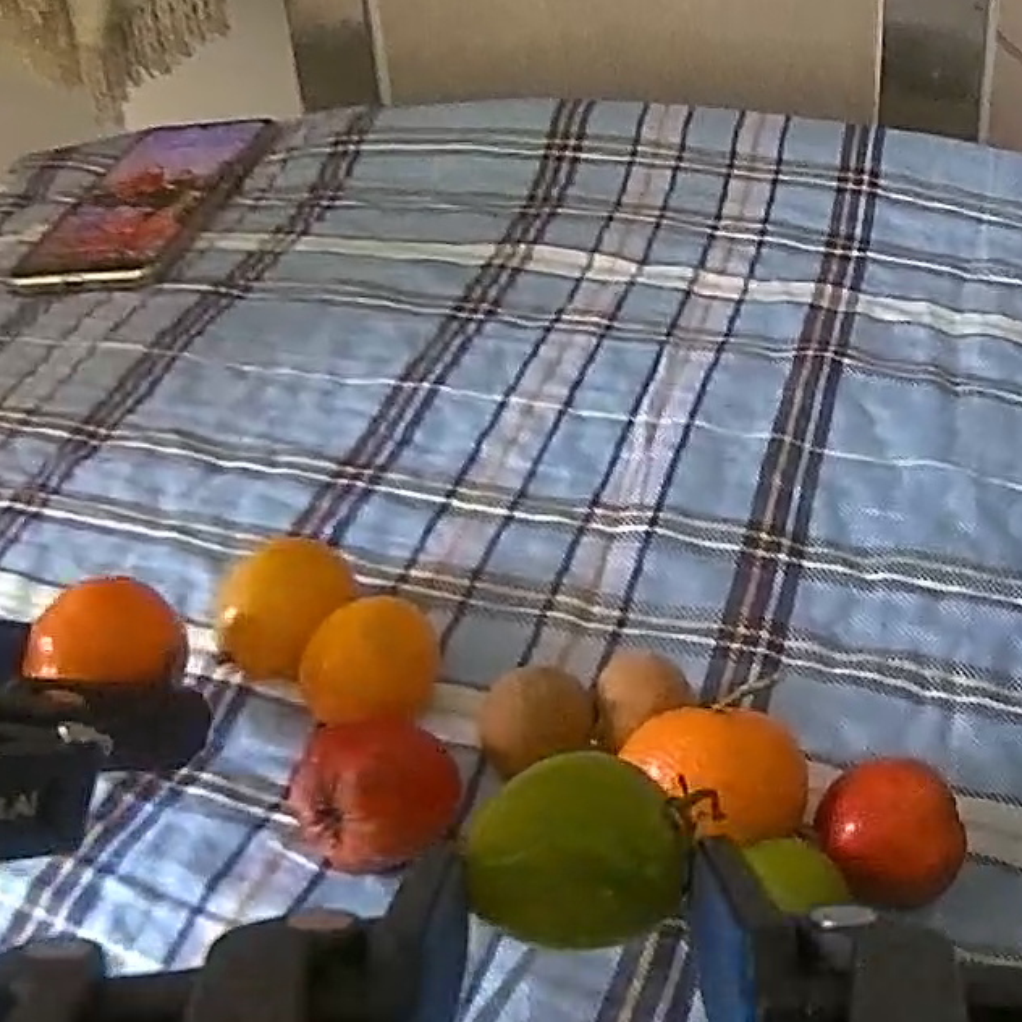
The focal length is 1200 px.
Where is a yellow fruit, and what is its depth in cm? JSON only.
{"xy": [293, 584], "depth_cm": 28.4}
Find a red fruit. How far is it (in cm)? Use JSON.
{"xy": [886, 825], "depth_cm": 22.3}
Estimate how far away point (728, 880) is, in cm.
11.6
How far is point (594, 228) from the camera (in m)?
0.458
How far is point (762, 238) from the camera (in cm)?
44.9
